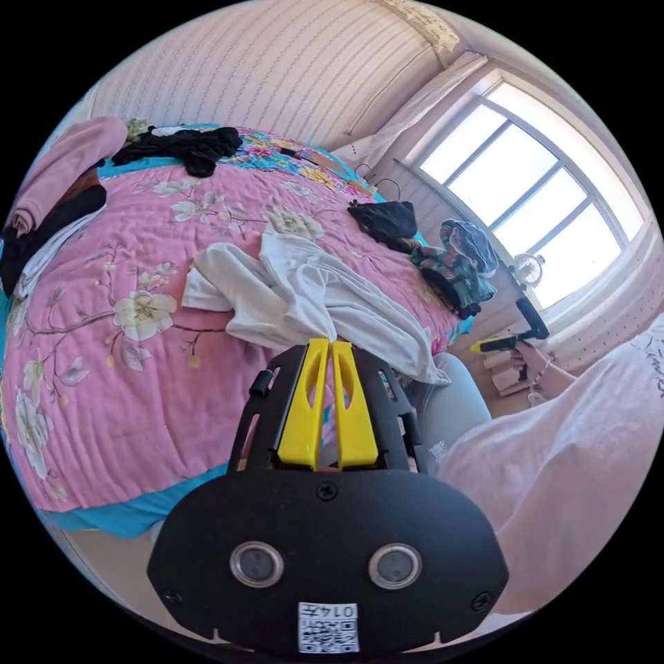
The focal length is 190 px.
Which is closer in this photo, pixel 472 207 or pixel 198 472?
pixel 198 472

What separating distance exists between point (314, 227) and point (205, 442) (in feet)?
1.614

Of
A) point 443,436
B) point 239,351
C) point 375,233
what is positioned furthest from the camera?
point 375,233

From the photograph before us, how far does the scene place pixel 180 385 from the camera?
0.544 ft

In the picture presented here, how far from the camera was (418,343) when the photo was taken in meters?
0.400

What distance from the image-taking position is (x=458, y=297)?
0.561m

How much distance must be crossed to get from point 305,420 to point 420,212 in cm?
185.6

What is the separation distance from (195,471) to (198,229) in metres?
0.376

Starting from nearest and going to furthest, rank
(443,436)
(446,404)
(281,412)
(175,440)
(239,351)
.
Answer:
1. (281,412)
2. (175,440)
3. (239,351)
4. (443,436)
5. (446,404)

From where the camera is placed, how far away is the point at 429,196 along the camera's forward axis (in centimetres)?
127.3

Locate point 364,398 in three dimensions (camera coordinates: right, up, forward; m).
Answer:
(0.013, -0.026, 0.081)

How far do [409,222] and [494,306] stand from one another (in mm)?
1083

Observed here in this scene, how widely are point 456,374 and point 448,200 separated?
154.1 centimetres

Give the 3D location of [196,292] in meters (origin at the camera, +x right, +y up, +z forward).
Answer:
(-0.181, 0.060, 0.210)

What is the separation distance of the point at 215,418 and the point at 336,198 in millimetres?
794

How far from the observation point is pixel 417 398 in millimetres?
486

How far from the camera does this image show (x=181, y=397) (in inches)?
6.37

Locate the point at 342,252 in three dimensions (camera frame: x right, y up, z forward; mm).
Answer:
(17, 208, 444)

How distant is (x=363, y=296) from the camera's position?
1.180 ft

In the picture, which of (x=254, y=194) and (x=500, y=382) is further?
(x=500, y=382)

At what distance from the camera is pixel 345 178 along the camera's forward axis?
0.923 meters

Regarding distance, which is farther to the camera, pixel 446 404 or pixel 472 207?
pixel 472 207

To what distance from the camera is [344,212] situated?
23.37 inches
